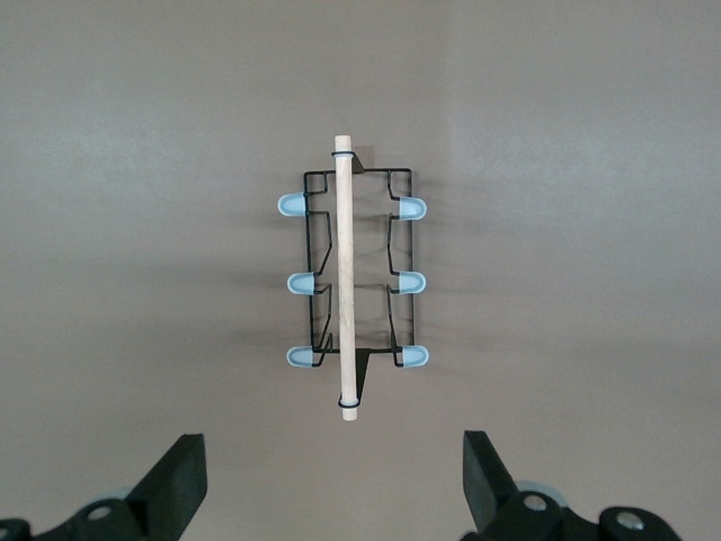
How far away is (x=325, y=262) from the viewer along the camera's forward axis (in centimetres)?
54.7

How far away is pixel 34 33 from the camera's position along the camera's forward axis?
20.92 inches

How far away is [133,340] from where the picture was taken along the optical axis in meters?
0.580

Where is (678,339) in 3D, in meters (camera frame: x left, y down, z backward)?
(-0.390, 0.080, -0.537)

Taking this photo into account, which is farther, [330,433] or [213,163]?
[330,433]

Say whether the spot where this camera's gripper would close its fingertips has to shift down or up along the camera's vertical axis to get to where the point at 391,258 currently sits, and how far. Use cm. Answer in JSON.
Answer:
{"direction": "up", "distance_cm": 8.3}

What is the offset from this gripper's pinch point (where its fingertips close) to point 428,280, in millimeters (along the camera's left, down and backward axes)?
(-91, -56, -381)

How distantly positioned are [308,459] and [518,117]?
51.1 centimetres

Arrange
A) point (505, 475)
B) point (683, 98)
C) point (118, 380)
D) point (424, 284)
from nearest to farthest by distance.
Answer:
point (505, 475) < point (424, 284) < point (683, 98) < point (118, 380)

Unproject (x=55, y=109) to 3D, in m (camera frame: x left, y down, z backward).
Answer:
(0.387, -0.208, -0.543)

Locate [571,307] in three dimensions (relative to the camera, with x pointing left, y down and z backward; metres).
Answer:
(-0.258, 0.039, -0.539)

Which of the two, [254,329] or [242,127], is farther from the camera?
[254,329]

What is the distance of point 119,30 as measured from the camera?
20.66 inches

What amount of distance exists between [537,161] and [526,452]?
37.1 cm

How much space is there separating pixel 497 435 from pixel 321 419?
231 mm

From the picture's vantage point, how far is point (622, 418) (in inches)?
21.84

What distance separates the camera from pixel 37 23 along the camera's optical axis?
529 mm

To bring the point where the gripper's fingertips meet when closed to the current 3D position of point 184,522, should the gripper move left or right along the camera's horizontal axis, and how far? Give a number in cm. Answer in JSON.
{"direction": "left", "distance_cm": 4.4}

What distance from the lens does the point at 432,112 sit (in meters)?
0.517

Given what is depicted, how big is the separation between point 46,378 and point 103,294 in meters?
0.149

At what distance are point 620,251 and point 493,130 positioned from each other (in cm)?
21.3

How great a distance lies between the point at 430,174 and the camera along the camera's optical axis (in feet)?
1.729

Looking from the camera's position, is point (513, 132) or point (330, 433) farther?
point (330, 433)

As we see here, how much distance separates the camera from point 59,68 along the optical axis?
21.08 inches

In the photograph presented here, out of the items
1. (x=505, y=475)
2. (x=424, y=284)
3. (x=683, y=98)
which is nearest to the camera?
(x=505, y=475)

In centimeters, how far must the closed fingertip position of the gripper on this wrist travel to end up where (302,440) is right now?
45.6

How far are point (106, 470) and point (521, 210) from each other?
0.661m
